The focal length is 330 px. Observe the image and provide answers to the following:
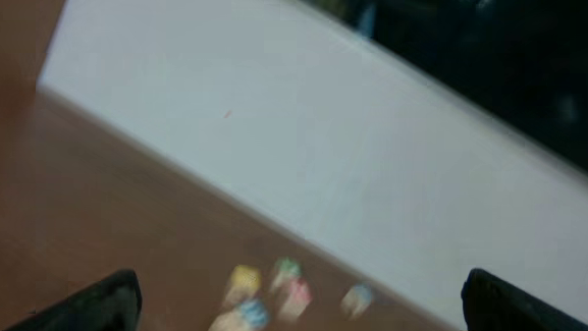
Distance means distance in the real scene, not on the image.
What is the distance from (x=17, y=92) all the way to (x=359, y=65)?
1.936 feet

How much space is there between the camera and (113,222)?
0.413 metres

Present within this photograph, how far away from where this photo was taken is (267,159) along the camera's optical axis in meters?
0.627

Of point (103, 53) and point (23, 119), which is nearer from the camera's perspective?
point (23, 119)

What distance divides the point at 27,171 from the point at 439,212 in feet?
2.092

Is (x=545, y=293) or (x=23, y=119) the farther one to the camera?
(x=545, y=293)

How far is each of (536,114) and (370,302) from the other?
1.534ft

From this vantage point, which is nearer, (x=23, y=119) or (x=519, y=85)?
(x=23, y=119)

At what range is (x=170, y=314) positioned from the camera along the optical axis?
338 millimetres

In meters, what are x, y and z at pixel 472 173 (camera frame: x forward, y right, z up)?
(0.585, 0.319, -0.015)

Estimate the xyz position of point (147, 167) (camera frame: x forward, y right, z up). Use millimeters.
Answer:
(580, -256, -4)

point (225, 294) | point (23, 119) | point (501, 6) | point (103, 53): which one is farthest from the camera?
point (103, 53)

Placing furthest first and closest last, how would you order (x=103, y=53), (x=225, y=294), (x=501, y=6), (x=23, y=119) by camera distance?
1. (x=103, y=53)
2. (x=501, y=6)
3. (x=23, y=119)
4. (x=225, y=294)

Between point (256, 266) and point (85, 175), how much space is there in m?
0.276

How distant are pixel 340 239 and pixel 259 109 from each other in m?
0.293

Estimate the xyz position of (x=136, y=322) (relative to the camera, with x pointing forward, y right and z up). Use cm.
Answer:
(9.6, -4.6, -4.6)

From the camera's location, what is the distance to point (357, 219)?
2.064ft

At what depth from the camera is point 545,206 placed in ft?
1.908

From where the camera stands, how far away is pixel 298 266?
549 millimetres

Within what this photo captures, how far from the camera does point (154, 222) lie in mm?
455

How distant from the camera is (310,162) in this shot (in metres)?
0.618

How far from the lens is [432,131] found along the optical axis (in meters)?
0.579

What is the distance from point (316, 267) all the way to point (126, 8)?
576mm
